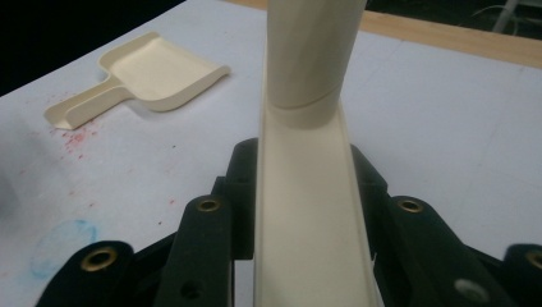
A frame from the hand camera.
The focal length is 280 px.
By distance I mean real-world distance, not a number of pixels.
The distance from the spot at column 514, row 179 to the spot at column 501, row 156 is 2.2 centimeters.
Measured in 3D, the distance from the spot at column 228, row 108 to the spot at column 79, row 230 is 17.0 centimeters.
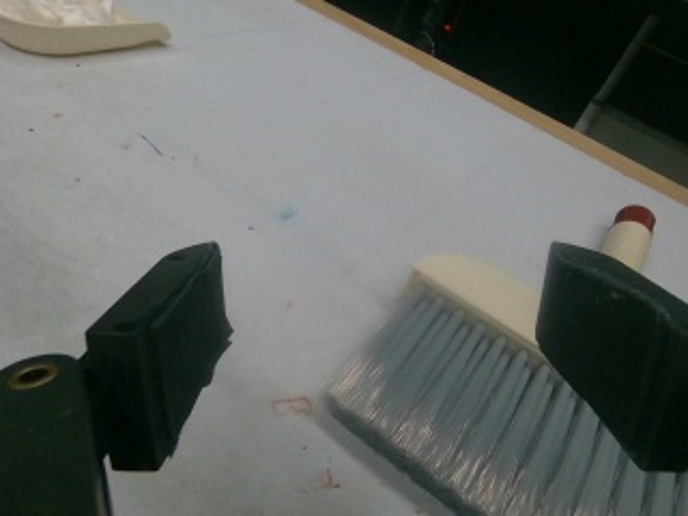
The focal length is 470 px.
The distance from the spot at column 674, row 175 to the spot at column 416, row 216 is 156.2 centimeters.
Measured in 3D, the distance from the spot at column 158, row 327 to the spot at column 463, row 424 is 13.8 centimeters.
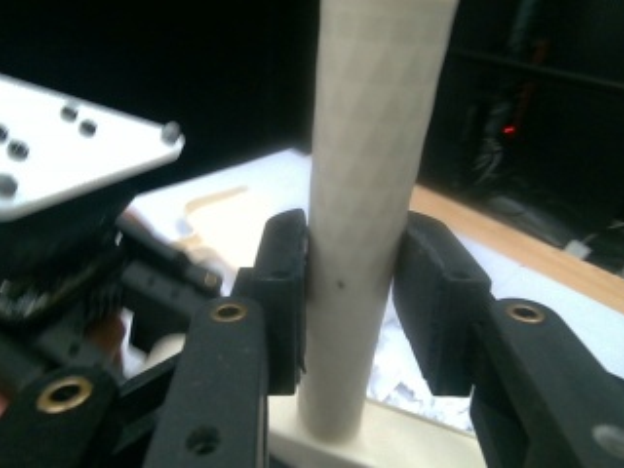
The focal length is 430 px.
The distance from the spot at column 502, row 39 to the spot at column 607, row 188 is 70.5 centimeters.
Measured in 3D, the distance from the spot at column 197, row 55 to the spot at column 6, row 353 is 120.6 centimeters.
